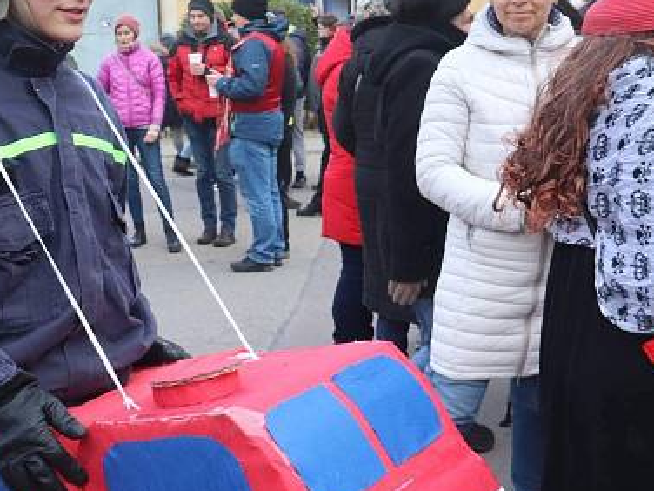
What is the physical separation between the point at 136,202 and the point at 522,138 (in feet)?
23.7

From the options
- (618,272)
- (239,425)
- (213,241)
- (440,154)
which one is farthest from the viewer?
(213,241)

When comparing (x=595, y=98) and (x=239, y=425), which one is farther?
(x=595, y=98)

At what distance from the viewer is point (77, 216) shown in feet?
6.76

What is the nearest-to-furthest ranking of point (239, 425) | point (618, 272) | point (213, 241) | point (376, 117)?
point (239, 425) < point (618, 272) < point (376, 117) < point (213, 241)

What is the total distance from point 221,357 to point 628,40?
3.42 ft

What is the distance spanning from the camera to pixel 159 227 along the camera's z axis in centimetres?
987

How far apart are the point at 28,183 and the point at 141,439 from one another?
62 cm

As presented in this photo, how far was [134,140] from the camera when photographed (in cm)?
879

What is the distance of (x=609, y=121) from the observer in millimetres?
2093

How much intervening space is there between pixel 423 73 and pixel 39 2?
1894 millimetres

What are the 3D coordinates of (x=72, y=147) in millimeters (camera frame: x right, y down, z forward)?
(-521, -201, 2088)

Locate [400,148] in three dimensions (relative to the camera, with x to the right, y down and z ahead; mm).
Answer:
(259, -343, 3724)

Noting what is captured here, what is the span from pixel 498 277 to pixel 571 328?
1.03 m

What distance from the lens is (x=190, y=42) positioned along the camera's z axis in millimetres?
9277

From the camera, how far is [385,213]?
401cm

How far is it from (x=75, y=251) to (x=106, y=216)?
0.16 meters

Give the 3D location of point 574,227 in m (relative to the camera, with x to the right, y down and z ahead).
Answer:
(0.52, -0.04, 2.27)

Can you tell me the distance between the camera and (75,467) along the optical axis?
5.69 feet

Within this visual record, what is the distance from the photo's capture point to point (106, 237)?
2.19 metres

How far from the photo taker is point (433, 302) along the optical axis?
3.75 m

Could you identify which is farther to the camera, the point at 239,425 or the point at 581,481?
the point at 581,481

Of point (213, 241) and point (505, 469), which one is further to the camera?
point (213, 241)
